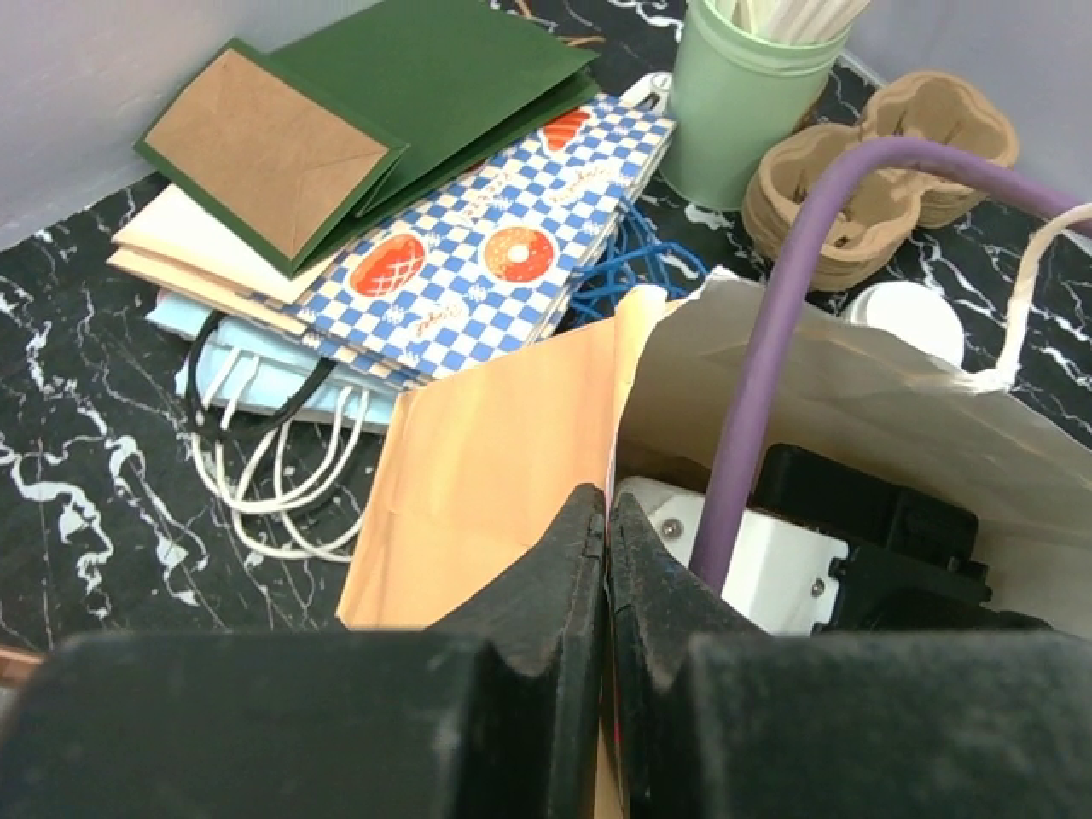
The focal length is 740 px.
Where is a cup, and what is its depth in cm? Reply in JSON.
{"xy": [749, 81], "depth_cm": 48.2}
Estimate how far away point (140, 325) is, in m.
0.488
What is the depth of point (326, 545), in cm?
44.4
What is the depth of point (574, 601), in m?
0.089
